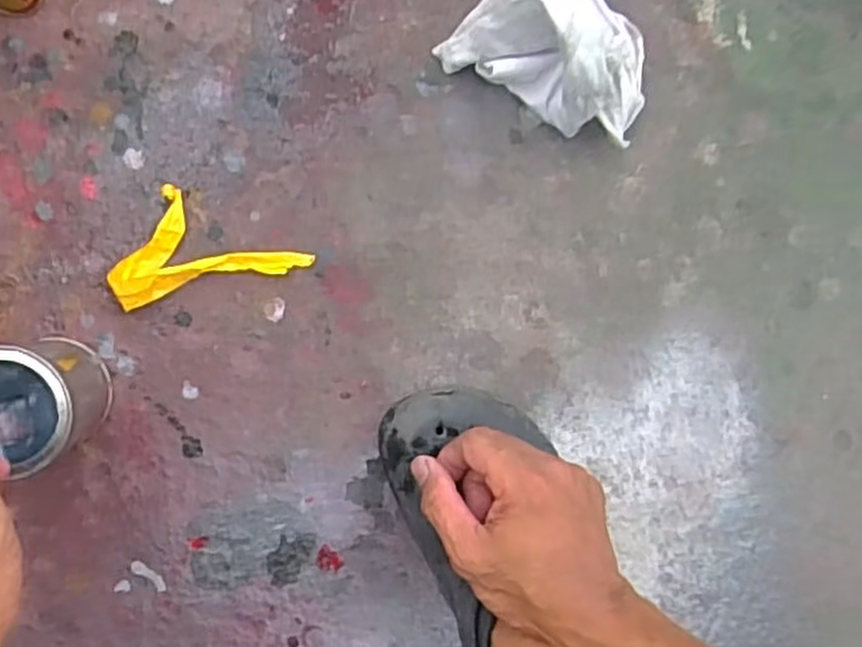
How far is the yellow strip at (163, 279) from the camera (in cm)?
52.2
